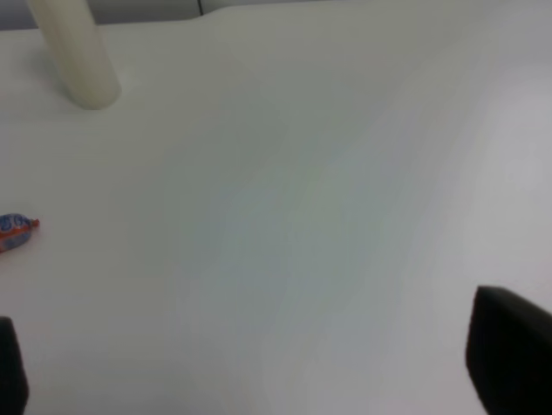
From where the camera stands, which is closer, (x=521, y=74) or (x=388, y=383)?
(x=388, y=383)

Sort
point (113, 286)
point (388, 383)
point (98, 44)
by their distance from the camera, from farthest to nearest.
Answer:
point (98, 44)
point (113, 286)
point (388, 383)

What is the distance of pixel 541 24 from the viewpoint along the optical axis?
22.34 inches

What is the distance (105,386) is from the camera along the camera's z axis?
377mm

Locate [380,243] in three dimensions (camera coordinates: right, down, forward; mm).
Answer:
(84, 29, 427)

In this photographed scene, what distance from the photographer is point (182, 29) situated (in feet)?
1.986

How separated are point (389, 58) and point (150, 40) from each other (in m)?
0.260

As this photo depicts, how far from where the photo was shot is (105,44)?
60.0 centimetres

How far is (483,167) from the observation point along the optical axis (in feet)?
1.521

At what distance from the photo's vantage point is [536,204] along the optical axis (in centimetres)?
43.8

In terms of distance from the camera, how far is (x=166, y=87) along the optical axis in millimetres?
552

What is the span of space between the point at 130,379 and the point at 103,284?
0.083m

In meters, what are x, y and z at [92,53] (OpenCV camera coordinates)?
(-0.167, -0.140, 0.499)

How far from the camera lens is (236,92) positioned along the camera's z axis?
54.1cm

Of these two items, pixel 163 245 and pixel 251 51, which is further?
pixel 251 51

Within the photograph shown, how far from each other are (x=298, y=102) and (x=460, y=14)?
21.4 centimetres

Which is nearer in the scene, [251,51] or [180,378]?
[180,378]

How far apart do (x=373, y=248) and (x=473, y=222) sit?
0.278 ft

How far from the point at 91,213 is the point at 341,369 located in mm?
250

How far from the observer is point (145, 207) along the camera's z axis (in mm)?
465

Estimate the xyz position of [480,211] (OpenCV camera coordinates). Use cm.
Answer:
(16.7, 0.4, 43.8)

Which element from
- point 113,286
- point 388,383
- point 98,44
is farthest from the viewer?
point 98,44

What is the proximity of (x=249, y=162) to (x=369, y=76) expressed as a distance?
157mm
